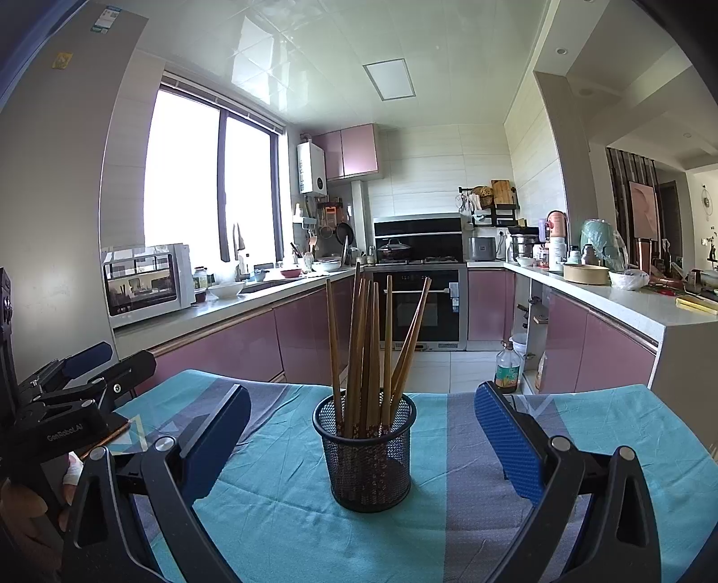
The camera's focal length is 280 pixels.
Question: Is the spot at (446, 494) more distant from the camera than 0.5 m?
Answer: No

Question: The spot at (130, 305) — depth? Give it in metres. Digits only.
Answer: 0.659

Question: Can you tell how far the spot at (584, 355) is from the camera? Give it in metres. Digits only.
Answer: 0.720

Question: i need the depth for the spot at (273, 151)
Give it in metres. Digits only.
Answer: 2.099

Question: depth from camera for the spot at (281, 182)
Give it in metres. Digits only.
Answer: 2.181

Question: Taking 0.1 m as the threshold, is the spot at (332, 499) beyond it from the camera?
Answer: Yes

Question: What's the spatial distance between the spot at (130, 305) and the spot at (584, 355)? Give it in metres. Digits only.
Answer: 1.536

